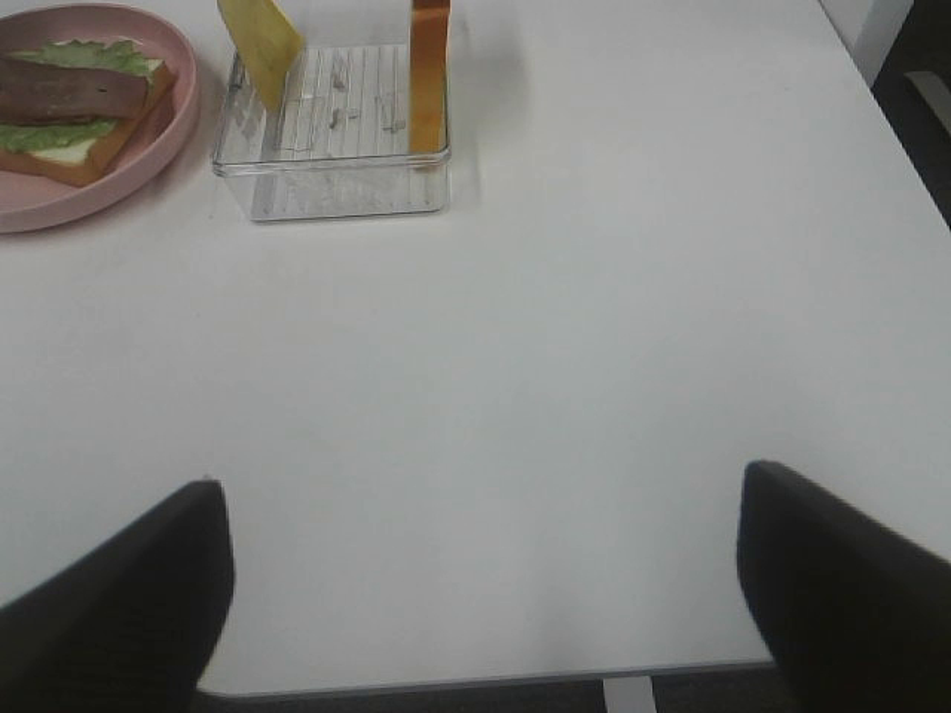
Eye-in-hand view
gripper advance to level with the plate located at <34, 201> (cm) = 35
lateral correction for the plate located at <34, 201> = left
